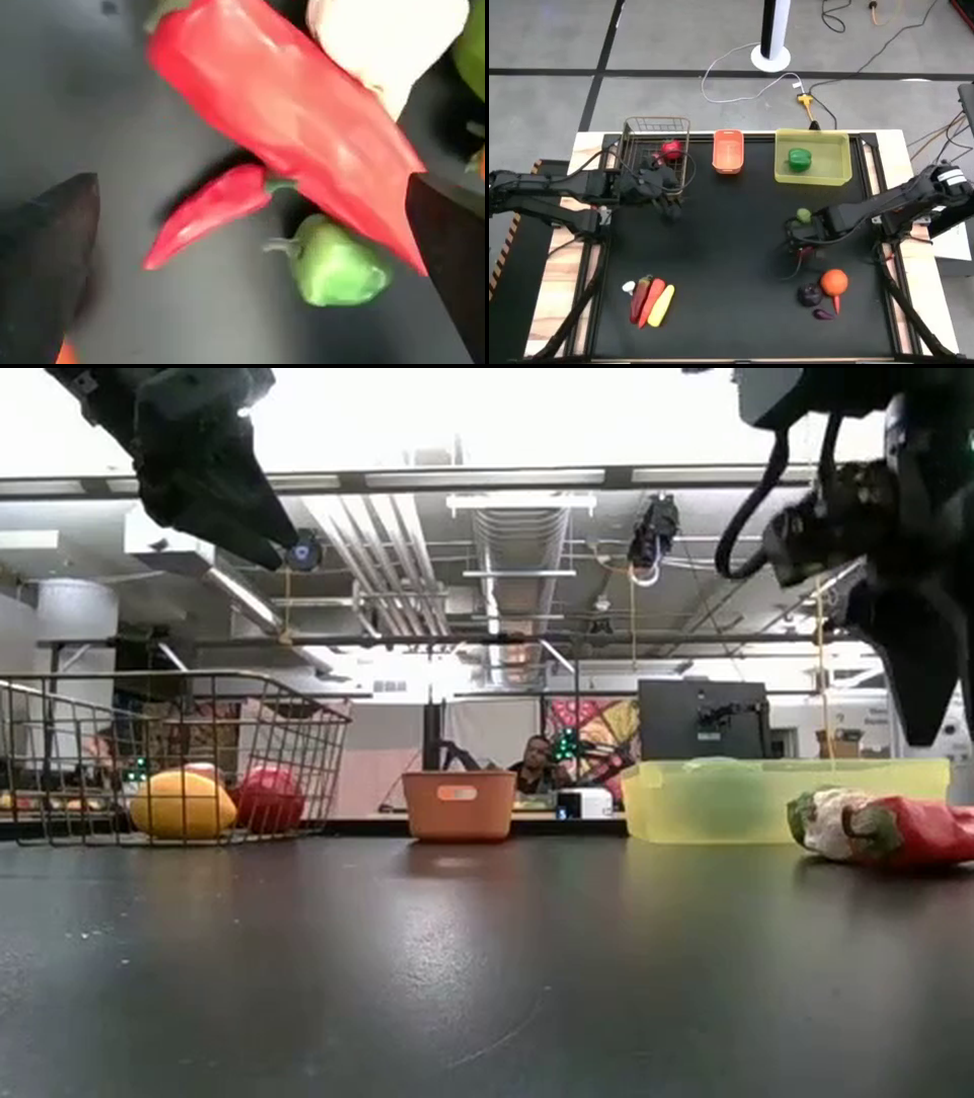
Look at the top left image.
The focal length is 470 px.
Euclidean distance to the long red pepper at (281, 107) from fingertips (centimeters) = 3.3
